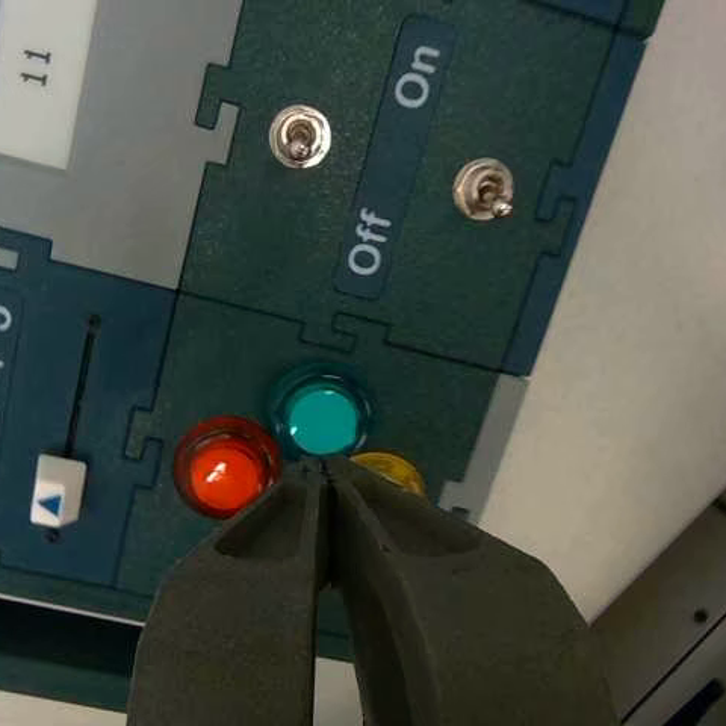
From the camera's view, the twin is on which side of the top switch: left or right?
(A) right
(B) left
-> (A)
If a scanner swept across the photo starting from its right edge, which would it reach first, the top switch or the twin?
(A) the top switch
(B) the twin
-> (B)
